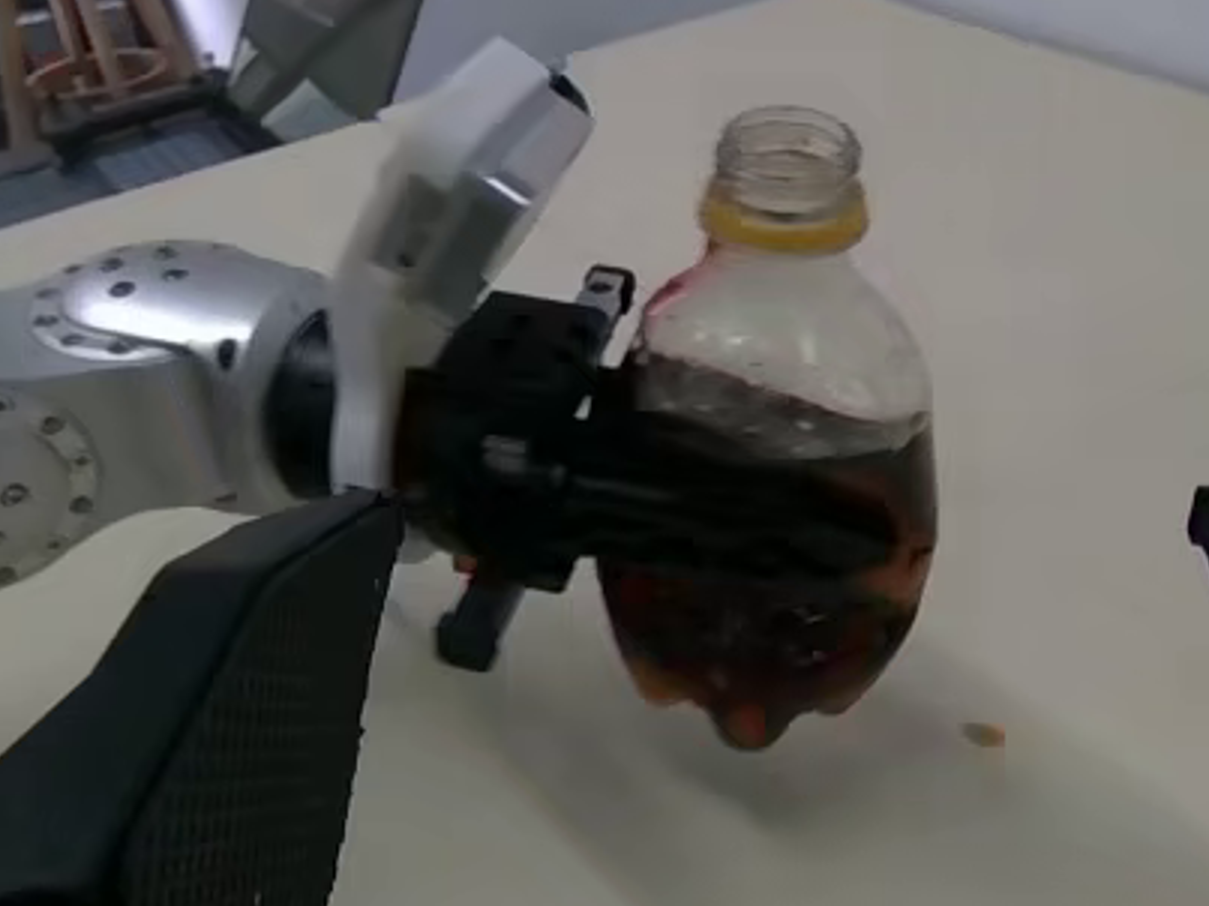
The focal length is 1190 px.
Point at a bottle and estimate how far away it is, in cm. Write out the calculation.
Location: (769, 349)
Edge pixels: (664, 415), (932, 448)
Size in pixels = √((932 - 664)² + (448 - 415)²) = 270 px
Physical size ≈ 5.6 cm
Distance = focal length × physical size / size in pixels = 1190 × 5.6 / 270 = 24.7 cm
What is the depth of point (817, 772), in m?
0.32
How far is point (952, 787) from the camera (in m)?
0.31
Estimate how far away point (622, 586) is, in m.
0.27
